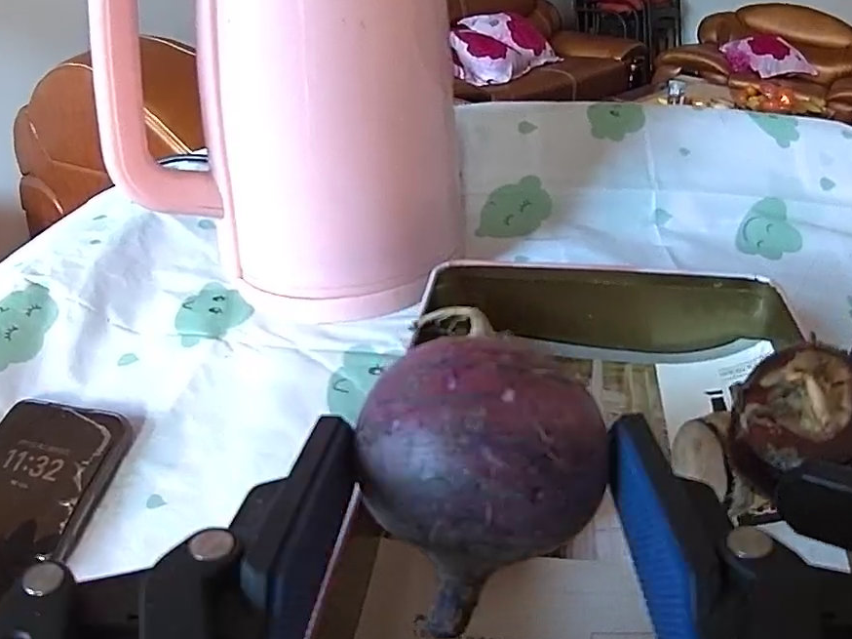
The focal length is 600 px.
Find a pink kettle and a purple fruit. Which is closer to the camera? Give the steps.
Pink kettle: pixel (321, 8), depth: about 23.4 cm
Purple fruit: pixel (478, 444), depth: about 9.7 cm
Compare the depths: 9.7 < 23.4
Answer: purple fruit
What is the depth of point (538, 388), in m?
0.105
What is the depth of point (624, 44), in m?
3.413
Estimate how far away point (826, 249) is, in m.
0.353
